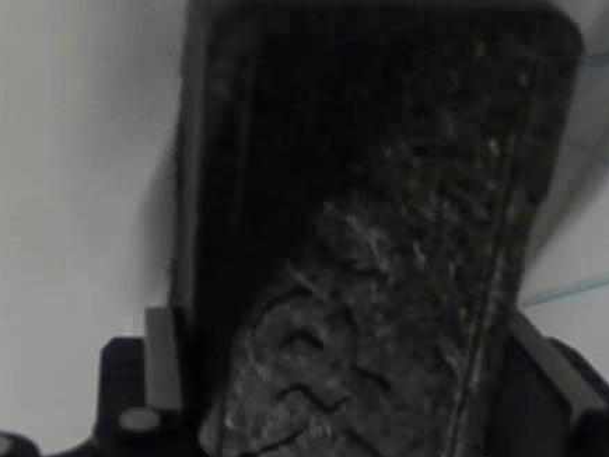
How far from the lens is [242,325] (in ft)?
0.465

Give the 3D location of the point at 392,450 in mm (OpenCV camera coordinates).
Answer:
(13, 35, 153)

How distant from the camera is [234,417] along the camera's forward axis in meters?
0.147

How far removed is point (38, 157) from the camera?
0.521ft

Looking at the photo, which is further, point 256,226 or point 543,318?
point 543,318

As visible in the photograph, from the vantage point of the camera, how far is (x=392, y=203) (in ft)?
0.457

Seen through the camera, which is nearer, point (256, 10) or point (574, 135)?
point (256, 10)

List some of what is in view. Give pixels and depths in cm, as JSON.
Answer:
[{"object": "black block-shaped eraser", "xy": [366, 205], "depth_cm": 13.8}]

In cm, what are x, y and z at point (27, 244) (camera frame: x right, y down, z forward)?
(-4.9, 0.3, 16.5)

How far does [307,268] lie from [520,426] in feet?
0.138

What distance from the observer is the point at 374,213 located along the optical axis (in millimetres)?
139

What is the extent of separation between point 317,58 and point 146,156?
0.046m

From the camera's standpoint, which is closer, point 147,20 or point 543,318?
point 147,20

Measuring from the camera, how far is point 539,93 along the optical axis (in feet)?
0.449

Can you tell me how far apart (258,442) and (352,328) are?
2.3 cm

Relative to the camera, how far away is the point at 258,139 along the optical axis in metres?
0.132

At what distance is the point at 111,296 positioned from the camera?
0.174 m
